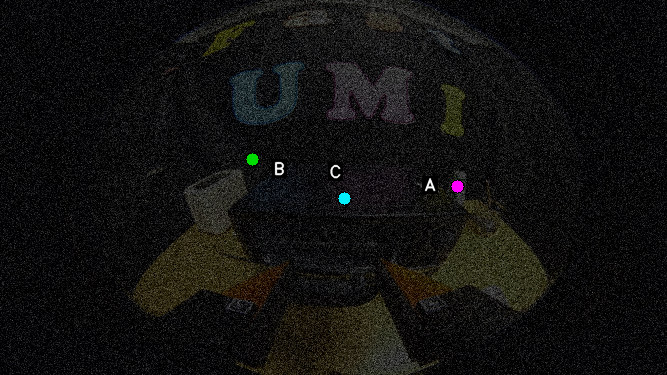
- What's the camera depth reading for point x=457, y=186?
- 35.6 cm
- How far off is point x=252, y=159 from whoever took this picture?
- 62.7 cm
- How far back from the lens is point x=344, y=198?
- 22.0 cm
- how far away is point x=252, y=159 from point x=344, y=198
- 56.7 cm
